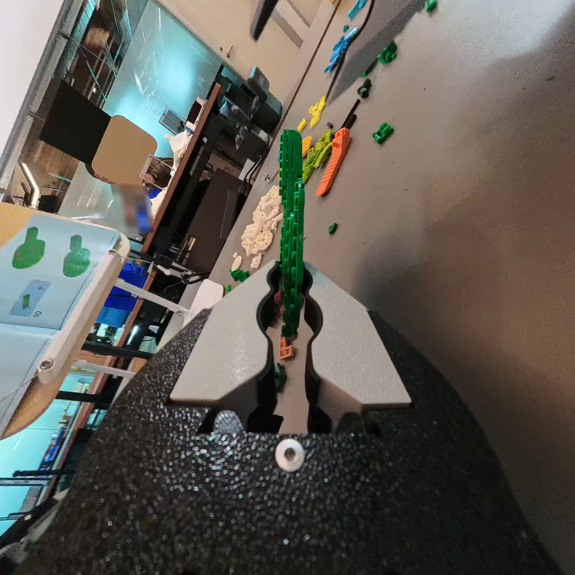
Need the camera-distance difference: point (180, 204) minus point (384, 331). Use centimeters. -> Taking point (384, 331) as the reference, point (180, 204) is farther away by 149 centimeters.
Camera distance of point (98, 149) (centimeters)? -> The image puts point (98, 149) at a depth of 129 centimeters.
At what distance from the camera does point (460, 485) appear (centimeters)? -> The image puts point (460, 485) at a depth of 5 centimeters.
